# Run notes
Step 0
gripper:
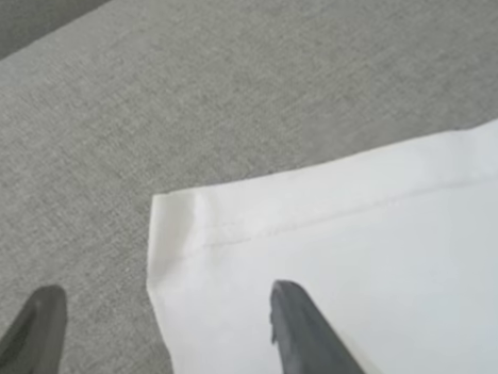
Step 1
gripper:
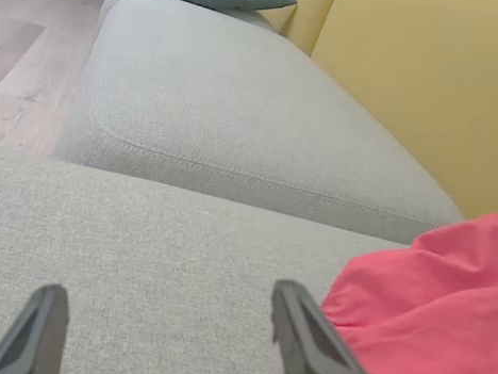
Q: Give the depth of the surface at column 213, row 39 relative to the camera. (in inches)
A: 43.6
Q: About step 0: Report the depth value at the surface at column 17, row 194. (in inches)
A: 5.7
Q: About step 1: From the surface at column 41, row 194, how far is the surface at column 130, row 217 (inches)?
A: 2.5
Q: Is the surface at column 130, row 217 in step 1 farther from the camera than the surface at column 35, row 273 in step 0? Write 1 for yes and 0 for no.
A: 1
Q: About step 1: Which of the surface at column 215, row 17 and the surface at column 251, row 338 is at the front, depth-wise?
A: surface at column 251, row 338
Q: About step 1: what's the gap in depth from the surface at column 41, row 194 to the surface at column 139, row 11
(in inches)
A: 34.3
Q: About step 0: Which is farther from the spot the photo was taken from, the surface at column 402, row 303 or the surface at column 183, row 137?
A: surface at column 183, row 137
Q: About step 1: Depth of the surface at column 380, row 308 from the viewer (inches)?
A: 10.2
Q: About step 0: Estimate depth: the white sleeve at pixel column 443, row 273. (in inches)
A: 5.3
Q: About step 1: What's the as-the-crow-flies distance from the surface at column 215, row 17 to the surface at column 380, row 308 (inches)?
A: 50.0
